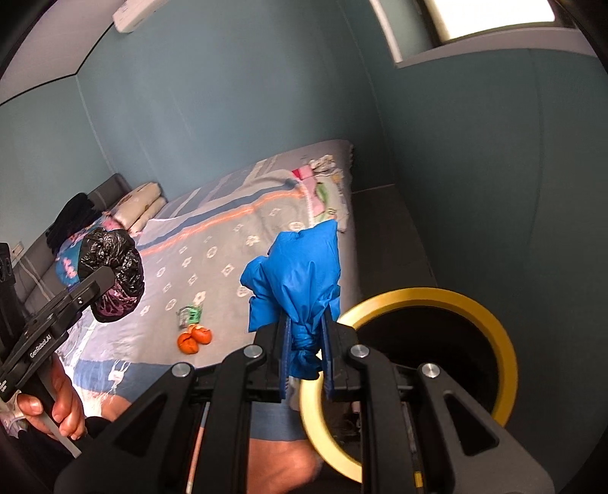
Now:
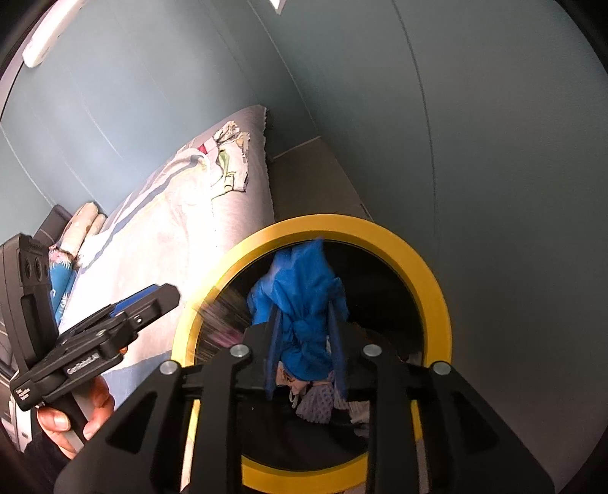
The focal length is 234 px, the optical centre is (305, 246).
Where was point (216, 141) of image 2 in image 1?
[311, 170]
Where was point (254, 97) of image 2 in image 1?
[342, 131]
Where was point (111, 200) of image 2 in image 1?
[175, 187]
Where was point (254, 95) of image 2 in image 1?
[343, 129]
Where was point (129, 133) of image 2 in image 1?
[212, 130]
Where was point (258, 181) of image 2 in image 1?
[352, 224]
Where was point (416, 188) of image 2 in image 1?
[495, 274]
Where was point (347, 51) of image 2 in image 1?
[473, 145]
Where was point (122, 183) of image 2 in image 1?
[193, 175]
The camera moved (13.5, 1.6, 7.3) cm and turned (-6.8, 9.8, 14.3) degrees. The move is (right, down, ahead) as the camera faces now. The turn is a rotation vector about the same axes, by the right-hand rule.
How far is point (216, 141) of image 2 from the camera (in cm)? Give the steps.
Same point in image 1: (311, 170)
Lens distortion: too large to triangulate
Depth ≈ 83.6 cm
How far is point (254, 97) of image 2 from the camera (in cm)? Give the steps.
Same point in image 1: (342, 131)
Lens distortion: too large to triangulate
Depth ≈ 135.9 cm
